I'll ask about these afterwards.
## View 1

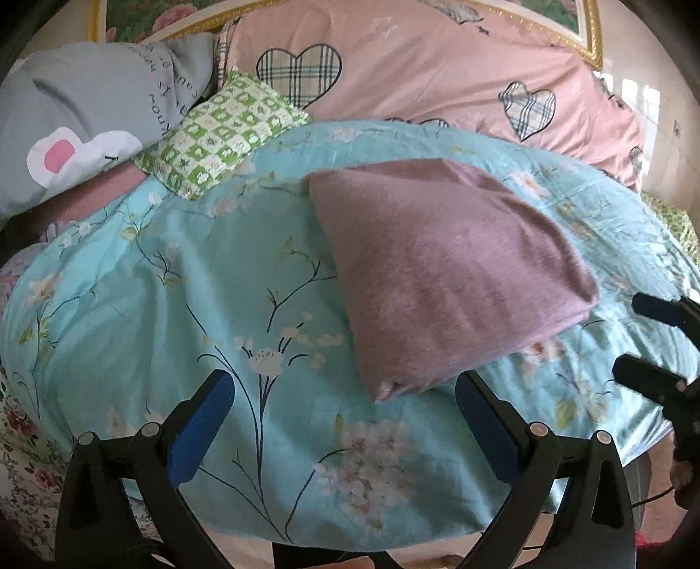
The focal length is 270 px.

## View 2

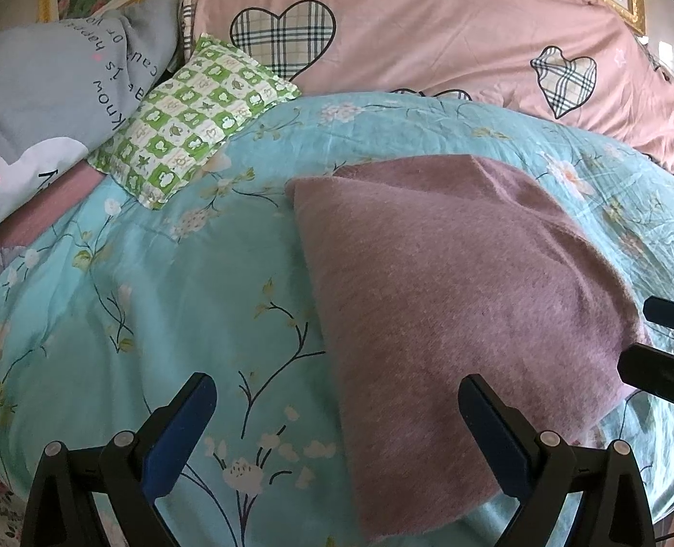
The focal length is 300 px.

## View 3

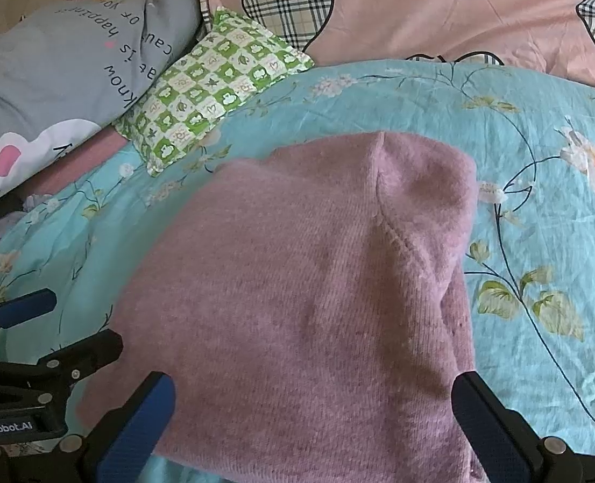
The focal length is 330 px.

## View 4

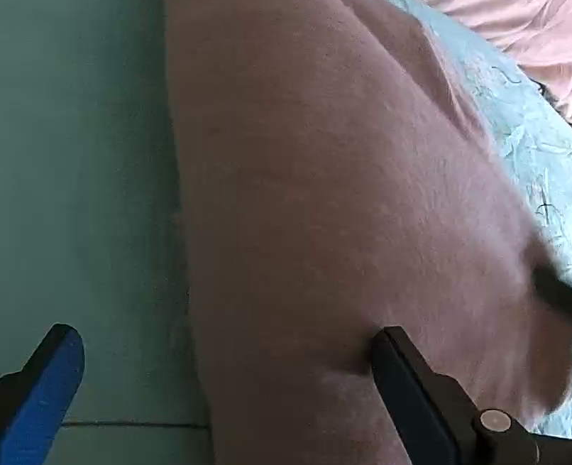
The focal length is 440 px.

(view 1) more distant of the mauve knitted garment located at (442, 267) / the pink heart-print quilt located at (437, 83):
pink heart-print quilt
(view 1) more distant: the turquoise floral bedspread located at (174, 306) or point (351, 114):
point (351, 114)
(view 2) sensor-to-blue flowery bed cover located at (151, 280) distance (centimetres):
25
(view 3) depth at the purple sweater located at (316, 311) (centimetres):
15
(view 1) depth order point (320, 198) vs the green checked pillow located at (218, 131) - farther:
green checked pillow located at (218, 131)
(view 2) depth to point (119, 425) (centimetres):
14
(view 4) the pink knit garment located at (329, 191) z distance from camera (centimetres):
13
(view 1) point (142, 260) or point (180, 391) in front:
point (180, 391)
